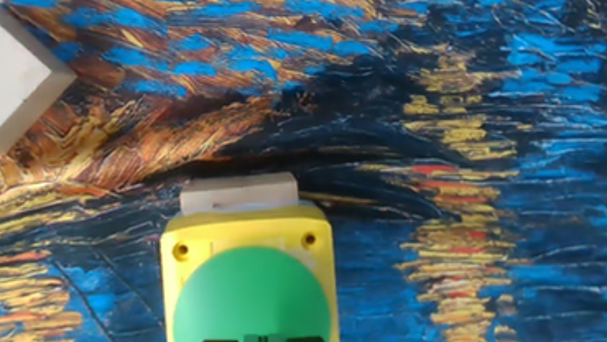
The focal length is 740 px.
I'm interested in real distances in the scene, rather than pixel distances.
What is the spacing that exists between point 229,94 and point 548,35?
18.4 centimetres

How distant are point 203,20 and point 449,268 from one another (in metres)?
0.199

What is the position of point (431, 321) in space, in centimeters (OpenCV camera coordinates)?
(7.4, 8.7, 43.6)

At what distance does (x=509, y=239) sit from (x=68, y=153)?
25.4 centimetres

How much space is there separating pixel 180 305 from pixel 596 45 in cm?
28.6

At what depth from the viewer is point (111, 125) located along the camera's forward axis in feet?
1.349

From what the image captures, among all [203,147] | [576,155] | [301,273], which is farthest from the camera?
[576,155]

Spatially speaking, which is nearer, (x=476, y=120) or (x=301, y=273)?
(x=301, y=273)

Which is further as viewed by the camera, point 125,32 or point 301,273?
point 125,32

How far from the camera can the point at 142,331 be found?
16.61 inches

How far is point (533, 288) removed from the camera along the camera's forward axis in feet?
1.438

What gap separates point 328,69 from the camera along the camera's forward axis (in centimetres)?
41.8

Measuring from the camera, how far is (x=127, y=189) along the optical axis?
1.342 feet

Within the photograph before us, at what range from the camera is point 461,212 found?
1.415ft

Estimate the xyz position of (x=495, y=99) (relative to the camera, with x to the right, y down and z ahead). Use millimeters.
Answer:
(109, -41, 426)

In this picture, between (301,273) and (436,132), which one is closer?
(301,273)

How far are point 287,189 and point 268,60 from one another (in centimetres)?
8.8

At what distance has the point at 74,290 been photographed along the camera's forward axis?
41.7cm

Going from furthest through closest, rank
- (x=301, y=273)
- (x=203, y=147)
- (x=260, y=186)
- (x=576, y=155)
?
(x=576, y=155) → (x=203, y=147) → (x=260, y=186) → (x=301, y=273)

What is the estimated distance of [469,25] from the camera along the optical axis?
0.423 meters

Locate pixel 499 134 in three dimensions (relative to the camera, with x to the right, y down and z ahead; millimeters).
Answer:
(111, -21, 427)

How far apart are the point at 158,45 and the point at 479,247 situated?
21.5 cm

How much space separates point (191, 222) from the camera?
0.999ft
